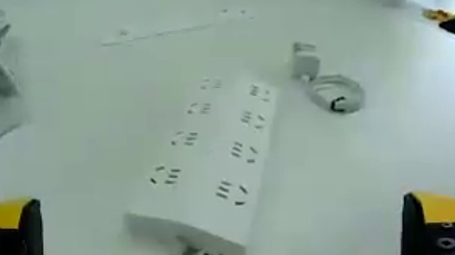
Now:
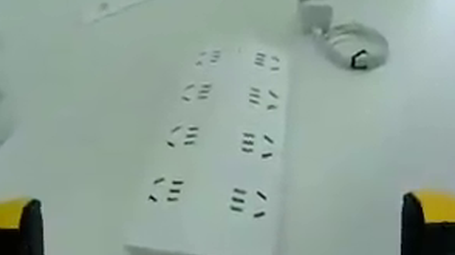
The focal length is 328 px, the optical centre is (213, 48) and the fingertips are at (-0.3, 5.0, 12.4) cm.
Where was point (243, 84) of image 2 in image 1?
[238, 107]
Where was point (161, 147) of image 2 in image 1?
[164, 144]
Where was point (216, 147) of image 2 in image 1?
[210, 150]
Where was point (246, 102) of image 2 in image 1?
[239, 121]
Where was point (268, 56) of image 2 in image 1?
[261, 89]
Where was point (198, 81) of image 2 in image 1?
[201, 100]
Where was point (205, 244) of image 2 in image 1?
[193, 218]
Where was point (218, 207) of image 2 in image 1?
[207, 193]
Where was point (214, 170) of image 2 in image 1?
[206, 166]
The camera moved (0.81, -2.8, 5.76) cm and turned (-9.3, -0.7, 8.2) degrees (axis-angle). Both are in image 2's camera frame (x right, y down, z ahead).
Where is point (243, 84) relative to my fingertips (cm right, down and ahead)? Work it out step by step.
Match in image 1: (238, 107)
Lens distortion: small
Without the rotation = (238, 107) rotated by (9.3, 0.7, -8.2) degrees = (246, 49)
Parallax in y = 49 - 84 = -35 px
Pixels from centre = 49 - 48 = 1 px
Depth = (focal length × move down - pixels from centre × move ahead) / parallax = (328 × (-2.8) - 1 × 5.76) / (-35) = (-918.4 - 5.76) / (-35) = -924.16 / (-35) = 26.4 cm
Right of the camera = (x - centre x) × depth / focal length = (243 - 213) × 26.4 / 328 = 2.4 cm
Down from the camera = (y - centre y) × depth / focal length = (84 - 48) × 26.4 / 328 = 2.9 cm
From the fingertips = (right, down, depth) - fingertips = (2.4, 2.9, 26.4) - (-0.3, 5.0, 12.4) = (2.7, -2.1, 14.0) cm
Between the fingers? no
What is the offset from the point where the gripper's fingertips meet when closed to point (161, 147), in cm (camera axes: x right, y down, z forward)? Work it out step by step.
Match in image 1: (164, 144)
Lens distortion: small
Without the rotation = (164, 144) rotated by (9.3, 0.7, -8.2) degrees = (180, 94)
Parallax in y = 94 - 147 = -53 px
Pixels from centre = 94 - 48 = 46 px
Depth = (focal length × move down - pixels from centre × move ahead) / parallax = (328 × (-2.8) - 46 × 5.76) / (-53) = (-918.4 - 264.96) / (-53) = -1183.36 / (-53) = 22.3 cm
Right of the camera ≈ -3.6 cm
Down from the camera ≈ 7.0 cm
From the fingertips = (right, down, depth) - fingertips = (-3.6, 7.0, 22.3) - (-0.3, 5.0, 12.4) = (-3.3, 2.0, 9.9) cm
Between the fingers? no
